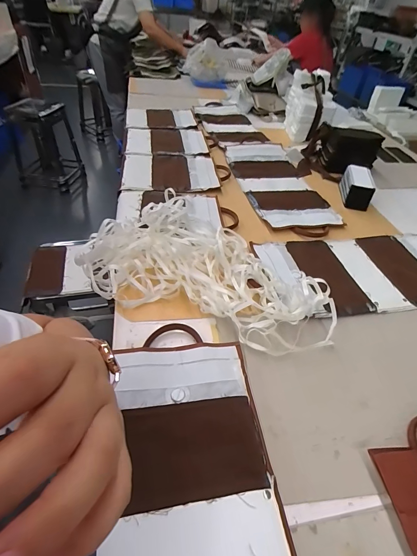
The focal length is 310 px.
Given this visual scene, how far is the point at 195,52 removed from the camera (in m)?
1.925

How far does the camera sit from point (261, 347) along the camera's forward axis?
0.542 m

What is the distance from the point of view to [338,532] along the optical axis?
374 mm

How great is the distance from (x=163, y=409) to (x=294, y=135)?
128.6 cm

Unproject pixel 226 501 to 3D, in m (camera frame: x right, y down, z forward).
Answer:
(0.022, 0.279, 0.382)

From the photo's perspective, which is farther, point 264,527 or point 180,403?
point 180,403

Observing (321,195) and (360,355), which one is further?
(321,195)

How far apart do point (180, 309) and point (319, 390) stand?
0.285 metres

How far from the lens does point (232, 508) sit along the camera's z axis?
14.88 inches

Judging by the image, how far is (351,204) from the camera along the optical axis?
965 millimetres

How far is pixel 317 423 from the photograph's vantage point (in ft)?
1.538

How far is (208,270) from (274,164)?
2.244 feet

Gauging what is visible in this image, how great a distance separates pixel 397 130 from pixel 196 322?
1.718 meters

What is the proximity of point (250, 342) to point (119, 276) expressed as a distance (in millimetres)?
286

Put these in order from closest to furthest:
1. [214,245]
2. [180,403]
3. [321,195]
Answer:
[180,403] → [214,245] → [321,195]

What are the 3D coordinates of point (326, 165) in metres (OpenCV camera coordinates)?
(0.447, -0.423, 1.155)

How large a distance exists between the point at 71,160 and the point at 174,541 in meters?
2.616

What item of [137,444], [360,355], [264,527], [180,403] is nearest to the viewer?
[264,527]

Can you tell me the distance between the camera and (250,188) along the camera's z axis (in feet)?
3.284

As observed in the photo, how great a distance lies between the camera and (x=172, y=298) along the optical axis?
0.610 metres

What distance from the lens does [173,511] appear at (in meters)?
0.368

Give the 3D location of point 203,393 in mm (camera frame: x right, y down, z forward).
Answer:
(-8, 179, 475)

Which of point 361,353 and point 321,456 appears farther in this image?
point 361,353
